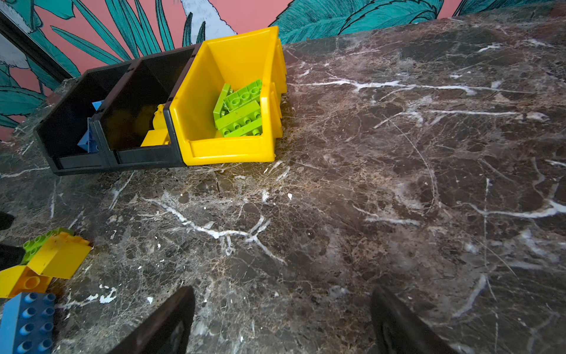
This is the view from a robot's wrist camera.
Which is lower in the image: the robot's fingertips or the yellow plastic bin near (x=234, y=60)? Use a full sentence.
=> The robot's fingertips are lower in the image.
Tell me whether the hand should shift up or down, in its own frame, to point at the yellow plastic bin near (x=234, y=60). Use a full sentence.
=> To aim directly at the yellow plastic bin near (x=234, y=60), the end effector must shift, in its own frame, up.
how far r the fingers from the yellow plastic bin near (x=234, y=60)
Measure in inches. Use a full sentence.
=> The yellow plastic bin near (x=234, y=60) lies roughly 12.8 in from the fingertips.
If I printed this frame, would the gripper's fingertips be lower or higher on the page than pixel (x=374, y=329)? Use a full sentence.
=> The gripper's fingertips are higher in the frame.
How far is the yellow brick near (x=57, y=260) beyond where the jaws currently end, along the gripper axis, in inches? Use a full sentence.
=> The approach-axis offset between the TCP and the yellow brick near (x=57, y=260) is 4.4 in.
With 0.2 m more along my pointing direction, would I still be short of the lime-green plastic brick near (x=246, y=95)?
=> yes
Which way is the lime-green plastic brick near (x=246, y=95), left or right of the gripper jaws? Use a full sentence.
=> Relative to the end effector, the lime-green plastic brick near (x=246, y=95) falls on the left.
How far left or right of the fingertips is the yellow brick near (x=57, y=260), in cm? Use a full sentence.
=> The left-right offset of the yellow brick near (x=57, y=260) with respect to the end effector is 26.1 cm left.
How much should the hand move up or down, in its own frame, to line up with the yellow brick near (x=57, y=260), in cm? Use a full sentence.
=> The up/down move of the end effector in its own frame that lines it up with the yellow brick near (x=57, y=260) is 9.2 cm down.
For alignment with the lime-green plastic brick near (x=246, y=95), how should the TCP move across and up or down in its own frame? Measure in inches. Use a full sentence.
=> Aligning the claw with the lime-green plastic brick near (x=246, y=95) in the gripper's own frame takes 1.8 in left and 2.6 in up.
